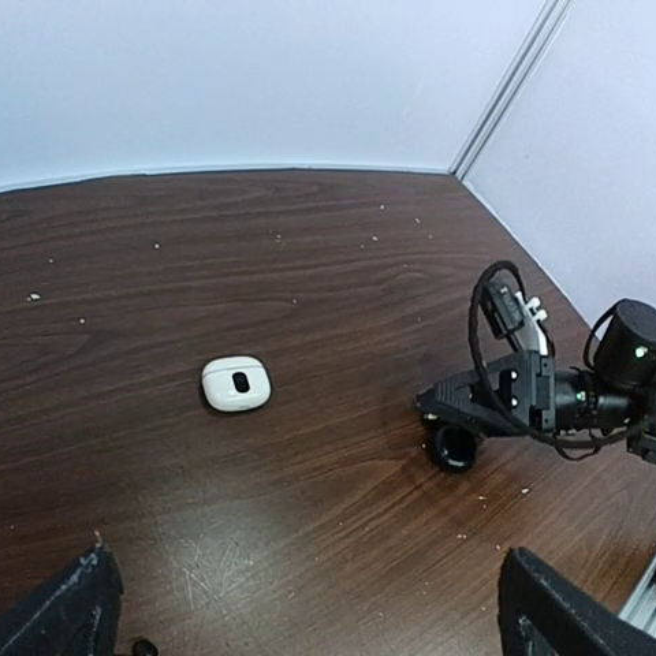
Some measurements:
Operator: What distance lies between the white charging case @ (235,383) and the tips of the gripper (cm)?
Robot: 27.1 cm.
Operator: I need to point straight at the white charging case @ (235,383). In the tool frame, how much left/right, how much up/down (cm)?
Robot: 5.8 cm left, 9.1 cm down.
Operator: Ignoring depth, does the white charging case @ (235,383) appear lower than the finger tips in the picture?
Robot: No.
